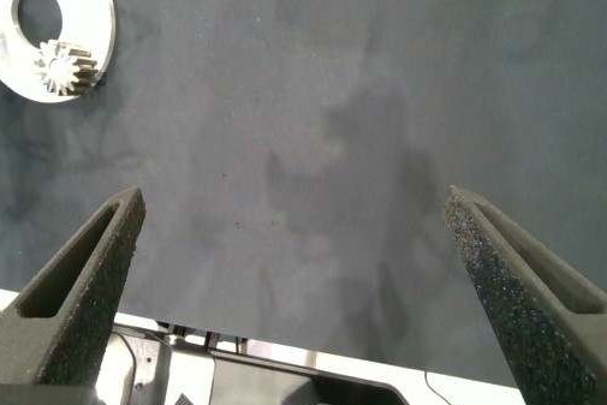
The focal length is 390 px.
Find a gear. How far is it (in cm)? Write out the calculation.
Position in the image: (66, 65)
Endpoints: (35, 62), (96, 76)
Span in the image = sqrt((96 - 35)**2 + (76 - 62)**2) = 63 px
Real span ~ 4.7 cm
Depth = focal length * real span / span in the image = 390 * 4.7 / 63 = 29.1 cm
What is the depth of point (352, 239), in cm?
32.4
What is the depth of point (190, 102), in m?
0.322
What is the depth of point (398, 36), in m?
0.274
